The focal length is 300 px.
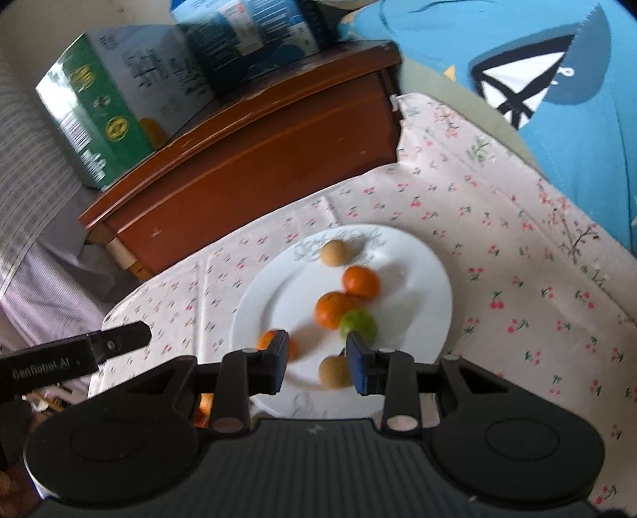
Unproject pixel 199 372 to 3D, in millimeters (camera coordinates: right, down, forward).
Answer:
(-38, 34, 87)

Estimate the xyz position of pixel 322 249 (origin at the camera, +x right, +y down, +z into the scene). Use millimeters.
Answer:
(7, -18, 295)

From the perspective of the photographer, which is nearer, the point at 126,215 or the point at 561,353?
the point at 561,353

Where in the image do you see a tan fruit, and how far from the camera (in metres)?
(335, 252), 0.285 metres

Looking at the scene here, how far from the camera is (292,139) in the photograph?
34.5 cm

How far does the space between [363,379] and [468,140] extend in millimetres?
234

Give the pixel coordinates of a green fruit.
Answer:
[358, 324]

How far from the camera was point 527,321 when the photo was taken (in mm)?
184

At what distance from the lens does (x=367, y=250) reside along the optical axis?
0.964ft

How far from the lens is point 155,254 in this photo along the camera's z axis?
42.0 cm

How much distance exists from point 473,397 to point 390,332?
0.170 meters

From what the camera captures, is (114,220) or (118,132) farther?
(114,220)

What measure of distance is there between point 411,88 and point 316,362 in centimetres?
32.1

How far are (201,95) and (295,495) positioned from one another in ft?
1.955

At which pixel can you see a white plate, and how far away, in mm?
(418, 271), 251 mm

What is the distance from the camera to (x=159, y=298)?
40.4 cm

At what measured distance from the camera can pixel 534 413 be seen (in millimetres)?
50

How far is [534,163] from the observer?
154 millimetres

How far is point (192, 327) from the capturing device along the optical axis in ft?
1.094

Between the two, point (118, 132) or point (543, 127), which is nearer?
point (543, 127)
